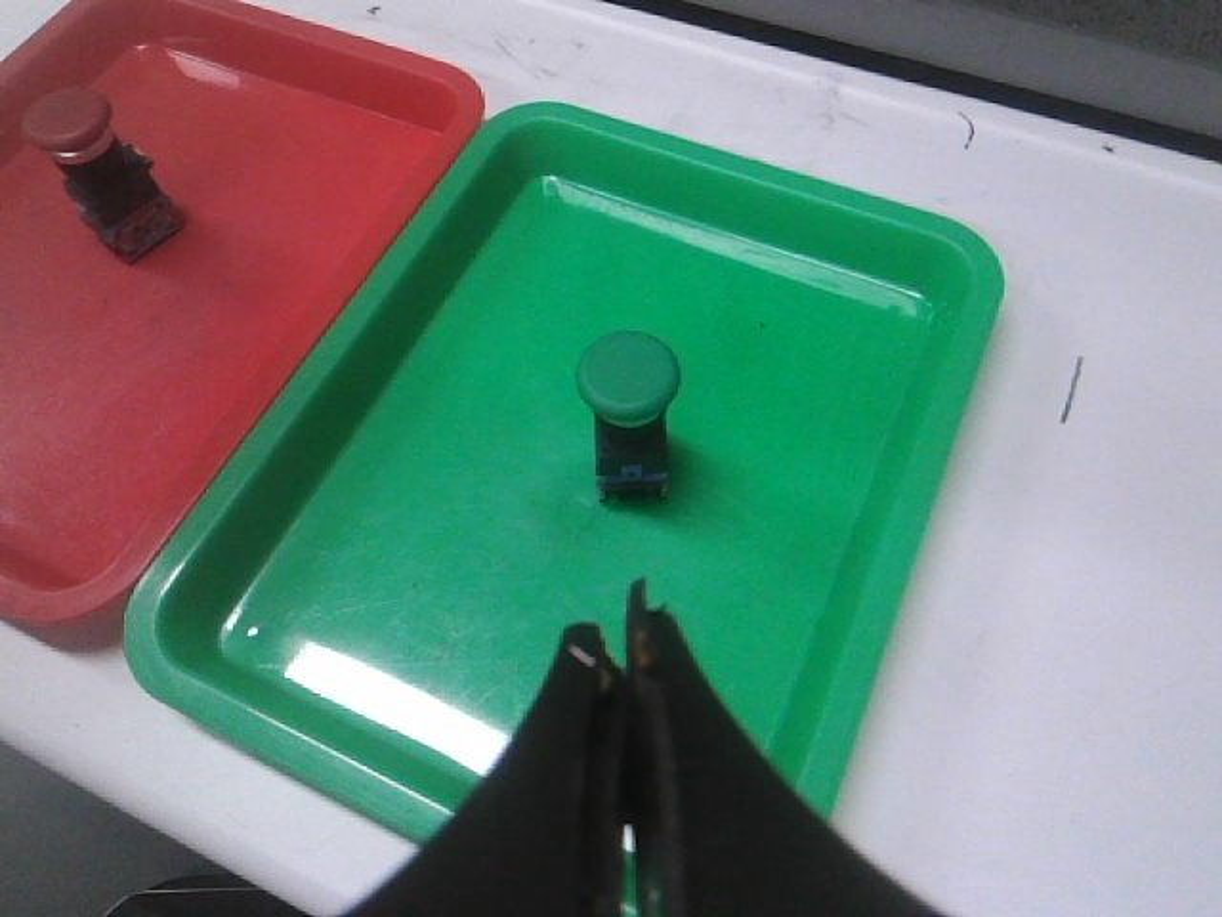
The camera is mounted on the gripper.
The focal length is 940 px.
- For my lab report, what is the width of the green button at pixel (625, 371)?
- 3.7 cm
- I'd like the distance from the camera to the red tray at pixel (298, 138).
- 50.7 cm
